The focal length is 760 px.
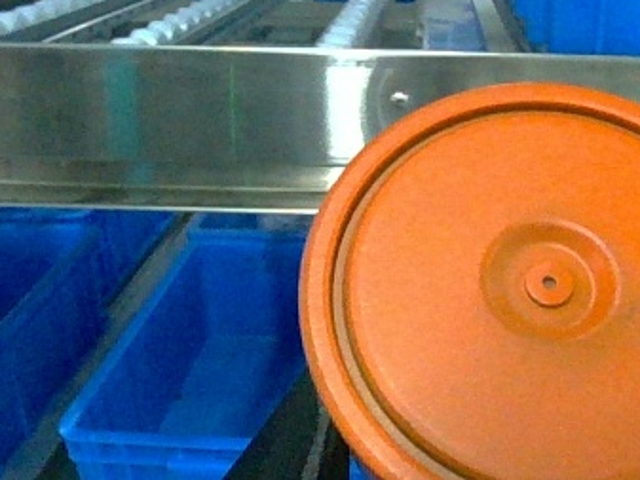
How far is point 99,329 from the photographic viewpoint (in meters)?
1.15

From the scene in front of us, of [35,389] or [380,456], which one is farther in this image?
[35,389]

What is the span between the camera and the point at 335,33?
586 mm

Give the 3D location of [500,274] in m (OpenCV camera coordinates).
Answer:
(0.016, 0.003, 0.065)

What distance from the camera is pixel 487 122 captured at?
0.222 ft

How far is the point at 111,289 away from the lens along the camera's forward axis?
122.0 centimetres

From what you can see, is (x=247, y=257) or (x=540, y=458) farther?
(x=247, y=257)

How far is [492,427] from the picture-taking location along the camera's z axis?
0.06m

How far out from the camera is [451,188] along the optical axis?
0.219ft

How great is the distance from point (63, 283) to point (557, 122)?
3.371ft

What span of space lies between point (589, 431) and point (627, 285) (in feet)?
0.04

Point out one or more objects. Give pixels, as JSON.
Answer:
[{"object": "steel rail", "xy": [82, 120]}]

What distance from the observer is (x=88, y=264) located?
43.39 inches

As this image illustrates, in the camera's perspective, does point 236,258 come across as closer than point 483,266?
No

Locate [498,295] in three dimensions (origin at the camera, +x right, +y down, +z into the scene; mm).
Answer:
(15, 5, 65)

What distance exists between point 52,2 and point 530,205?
78.2 cm

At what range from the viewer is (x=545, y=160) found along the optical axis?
2.61 inches
